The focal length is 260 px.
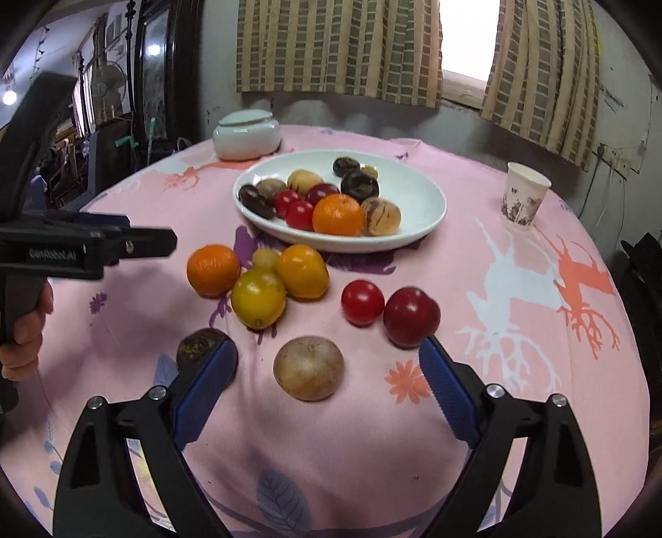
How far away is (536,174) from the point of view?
0.865 feet

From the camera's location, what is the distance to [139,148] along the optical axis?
120.3 centimetres

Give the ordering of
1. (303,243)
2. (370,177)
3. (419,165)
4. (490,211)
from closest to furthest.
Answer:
1. (303,243)
2. (370,177)
3. (490,211)
4. (419,165)

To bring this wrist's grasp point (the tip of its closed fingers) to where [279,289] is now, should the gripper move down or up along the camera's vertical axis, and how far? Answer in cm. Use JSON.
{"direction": "up", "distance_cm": 2.4}

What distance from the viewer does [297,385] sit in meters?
0.13

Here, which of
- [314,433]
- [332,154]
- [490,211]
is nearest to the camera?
[314,433]

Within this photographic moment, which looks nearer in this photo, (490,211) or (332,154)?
(490,211)

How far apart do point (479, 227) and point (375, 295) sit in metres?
0.21

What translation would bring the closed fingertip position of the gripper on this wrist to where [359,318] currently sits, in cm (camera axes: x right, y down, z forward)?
(2.1, -0.3, 4.4)

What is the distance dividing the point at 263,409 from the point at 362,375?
0.07 metres

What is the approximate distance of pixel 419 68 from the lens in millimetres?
621

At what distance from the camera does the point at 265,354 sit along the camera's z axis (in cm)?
16.2

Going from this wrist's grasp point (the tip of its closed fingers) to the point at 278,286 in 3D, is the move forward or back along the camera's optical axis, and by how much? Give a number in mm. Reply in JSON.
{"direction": "forward", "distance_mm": 40}

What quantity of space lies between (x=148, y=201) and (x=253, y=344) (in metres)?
0.32

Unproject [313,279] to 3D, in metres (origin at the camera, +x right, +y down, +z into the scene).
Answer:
(-0.010, 0.007, 0.185)

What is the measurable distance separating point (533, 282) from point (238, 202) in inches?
12.84

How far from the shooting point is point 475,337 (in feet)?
0.56

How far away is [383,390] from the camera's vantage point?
146mm

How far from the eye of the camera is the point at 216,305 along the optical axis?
191 mm

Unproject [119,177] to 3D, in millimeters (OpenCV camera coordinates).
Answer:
(-1470, -657, 1257)

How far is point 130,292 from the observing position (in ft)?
0.63

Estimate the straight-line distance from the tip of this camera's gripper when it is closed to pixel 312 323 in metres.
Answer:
0.06

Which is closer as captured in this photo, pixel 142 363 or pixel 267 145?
pixel 142 363

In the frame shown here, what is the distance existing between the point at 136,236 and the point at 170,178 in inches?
13.73

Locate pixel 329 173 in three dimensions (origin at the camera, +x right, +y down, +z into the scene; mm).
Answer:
(2, -148, 371)

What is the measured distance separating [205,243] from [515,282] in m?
0.33

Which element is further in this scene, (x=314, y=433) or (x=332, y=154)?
(x=332, y=154)
